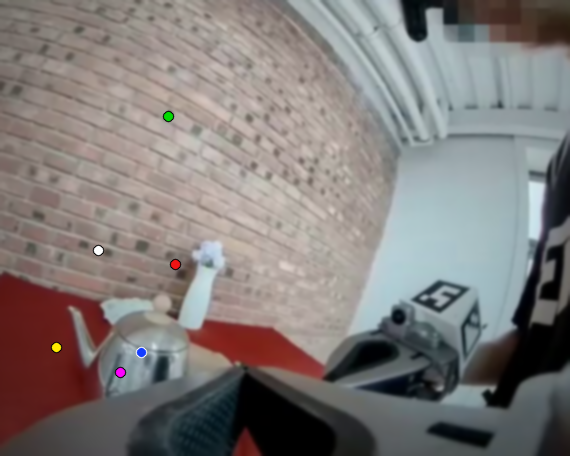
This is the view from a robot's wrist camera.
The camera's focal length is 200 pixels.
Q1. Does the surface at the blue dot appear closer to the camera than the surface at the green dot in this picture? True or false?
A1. true

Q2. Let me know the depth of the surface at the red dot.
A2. Around 686 millimetres.

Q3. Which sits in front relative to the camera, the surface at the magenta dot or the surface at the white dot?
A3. Looks like the surface at the magenta dot.

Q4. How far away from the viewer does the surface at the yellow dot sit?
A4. 216 millimetres, roughly.

